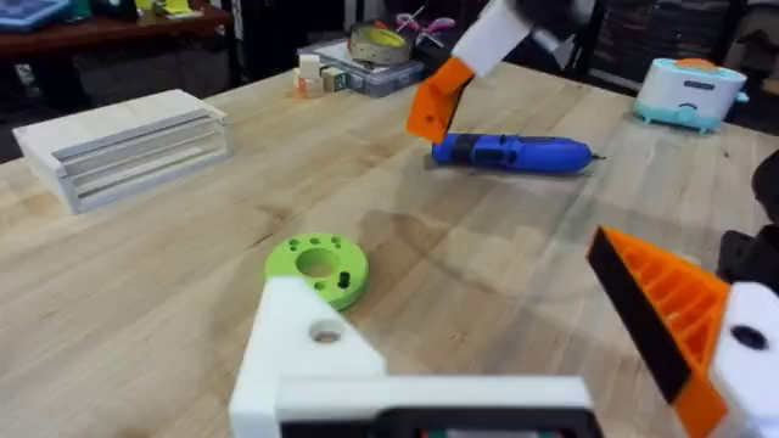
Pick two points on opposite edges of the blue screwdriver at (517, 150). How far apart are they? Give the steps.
Actual size ≈ 4.2 cm
Edges: (516, 170), (518, 136)
Size in the image = √((518 − 516)² + (170 − 136)²) = 34 px
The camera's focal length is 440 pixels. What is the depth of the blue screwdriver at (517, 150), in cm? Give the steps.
Distance from the camera = focal length × actual size / size in the image = 440 × 4.2 / 34 = 54.4 cm
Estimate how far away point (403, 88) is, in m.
0.773
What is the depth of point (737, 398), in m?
0.097
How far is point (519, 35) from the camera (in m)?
0.321
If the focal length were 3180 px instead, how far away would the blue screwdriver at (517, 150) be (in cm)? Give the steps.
Distance from the camera = focal length × actual size / size in the image = 3180 × 4.2 / 34 = 392.8 cm
